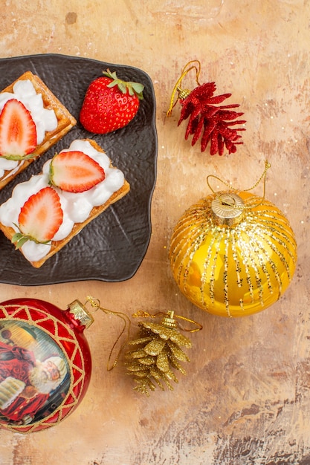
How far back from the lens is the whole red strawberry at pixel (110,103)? 54.0 centimetres
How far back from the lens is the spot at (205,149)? 56.9 centimetres
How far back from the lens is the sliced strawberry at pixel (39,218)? 52.6 centimetres
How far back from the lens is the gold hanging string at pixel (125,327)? 56.5 centimetres
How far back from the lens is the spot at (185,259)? 51.0 centimetres
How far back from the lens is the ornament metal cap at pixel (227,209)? 49.1 centimetres
